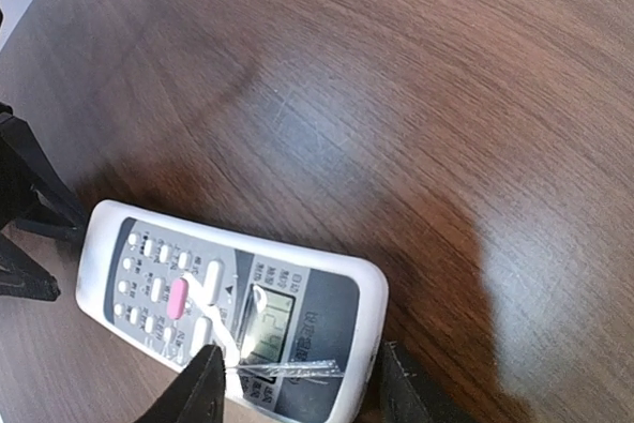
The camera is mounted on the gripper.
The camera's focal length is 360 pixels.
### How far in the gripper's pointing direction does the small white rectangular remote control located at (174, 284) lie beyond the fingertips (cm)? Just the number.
2.6

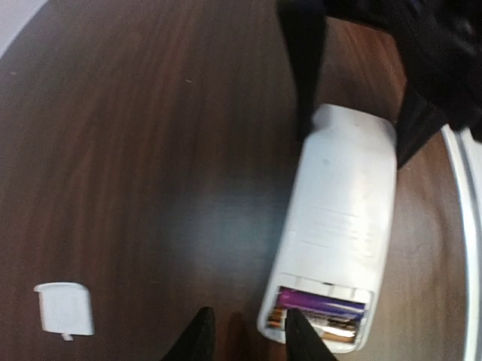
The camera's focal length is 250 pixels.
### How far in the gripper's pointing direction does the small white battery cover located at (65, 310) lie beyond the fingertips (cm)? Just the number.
1.8

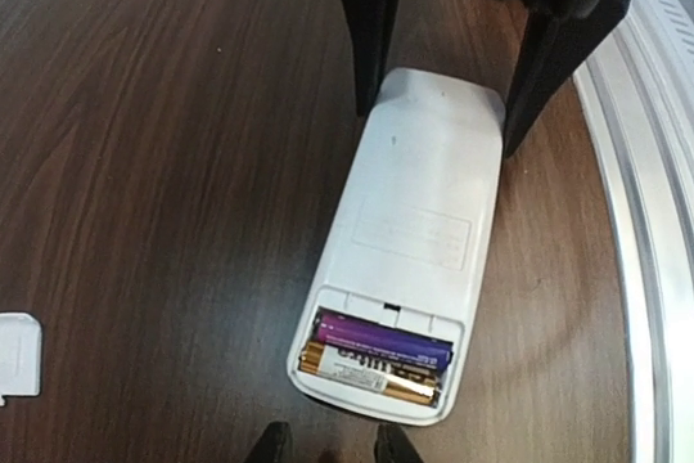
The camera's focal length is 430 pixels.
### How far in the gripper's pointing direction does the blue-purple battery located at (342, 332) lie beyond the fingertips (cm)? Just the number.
4.3

